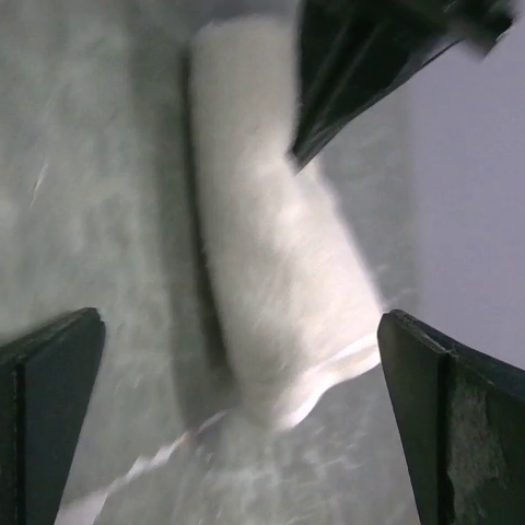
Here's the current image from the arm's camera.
the cream-white towel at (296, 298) lateral side vs the fingertips: right
forward gap from the gripper tips along the gripper's pointing direction to the cream-white towel: 3 centimetres
